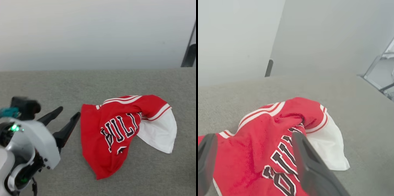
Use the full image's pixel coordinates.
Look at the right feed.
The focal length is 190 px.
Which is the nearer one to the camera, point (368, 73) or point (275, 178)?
point (275, 178)

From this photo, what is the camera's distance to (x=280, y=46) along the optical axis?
2.693ft

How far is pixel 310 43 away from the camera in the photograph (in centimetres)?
92.9

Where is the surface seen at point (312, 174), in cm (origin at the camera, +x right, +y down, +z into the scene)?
(0.6, 2.9, 7.4)

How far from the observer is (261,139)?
24.4 centimetres

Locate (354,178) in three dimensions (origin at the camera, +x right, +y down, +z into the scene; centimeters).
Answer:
(10.0, 14.0, 34.7)

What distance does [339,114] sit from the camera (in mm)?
474

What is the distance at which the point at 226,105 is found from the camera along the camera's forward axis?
369 mm

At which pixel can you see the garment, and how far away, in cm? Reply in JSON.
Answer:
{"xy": [265, 159], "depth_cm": 22.5}

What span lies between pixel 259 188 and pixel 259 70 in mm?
618

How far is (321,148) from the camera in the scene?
33.8cm

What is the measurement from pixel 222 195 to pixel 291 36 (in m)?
0.721

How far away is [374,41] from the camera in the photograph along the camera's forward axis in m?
1.242

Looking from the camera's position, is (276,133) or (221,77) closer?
(276,133)

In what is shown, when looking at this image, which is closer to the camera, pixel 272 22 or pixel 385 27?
pixel 272 22

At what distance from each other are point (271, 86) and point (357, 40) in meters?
0.812

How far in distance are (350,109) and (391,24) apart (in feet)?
3.087

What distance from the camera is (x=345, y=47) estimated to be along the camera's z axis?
1.124m
